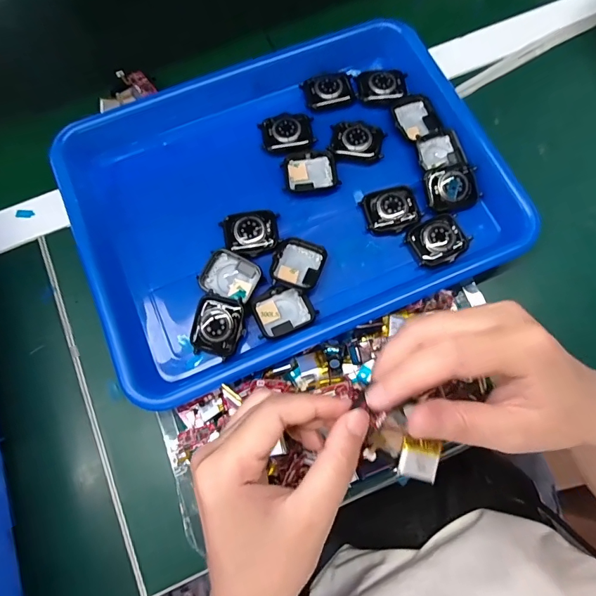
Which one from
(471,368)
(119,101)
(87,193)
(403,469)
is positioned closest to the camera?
(471,368)

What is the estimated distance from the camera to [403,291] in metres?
0.324

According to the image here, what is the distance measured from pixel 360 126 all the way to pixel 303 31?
34.81 inches

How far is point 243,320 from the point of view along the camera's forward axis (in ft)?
0.982

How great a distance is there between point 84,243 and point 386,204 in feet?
0.762

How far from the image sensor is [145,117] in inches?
14.23

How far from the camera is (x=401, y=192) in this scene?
0.331 m

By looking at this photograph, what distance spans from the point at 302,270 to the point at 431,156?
15.1 cm

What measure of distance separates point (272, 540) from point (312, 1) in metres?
1.179

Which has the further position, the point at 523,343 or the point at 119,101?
the point at 119,101

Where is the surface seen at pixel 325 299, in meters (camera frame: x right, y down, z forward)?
(0.021, 0.001, 0.315)

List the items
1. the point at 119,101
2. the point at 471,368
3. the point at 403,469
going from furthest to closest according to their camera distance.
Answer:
the point at 119,101, the point at 403,469, the point at 471,368

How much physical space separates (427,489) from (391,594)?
94 mm

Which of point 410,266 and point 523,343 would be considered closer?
point 523,343

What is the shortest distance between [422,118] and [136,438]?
0.362 meters

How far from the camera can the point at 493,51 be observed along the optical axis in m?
0.409

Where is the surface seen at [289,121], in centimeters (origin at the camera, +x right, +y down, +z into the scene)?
(-0.8, -15.1, 35.0)

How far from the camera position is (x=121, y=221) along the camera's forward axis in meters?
0.332

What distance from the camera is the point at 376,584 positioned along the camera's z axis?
330 mm

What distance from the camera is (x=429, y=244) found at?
31.8 cm

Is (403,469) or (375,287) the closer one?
(403,469)

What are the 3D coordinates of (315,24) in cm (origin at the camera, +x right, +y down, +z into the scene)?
(4.4, -69.5, 103.9)

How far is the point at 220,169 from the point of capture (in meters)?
0.384
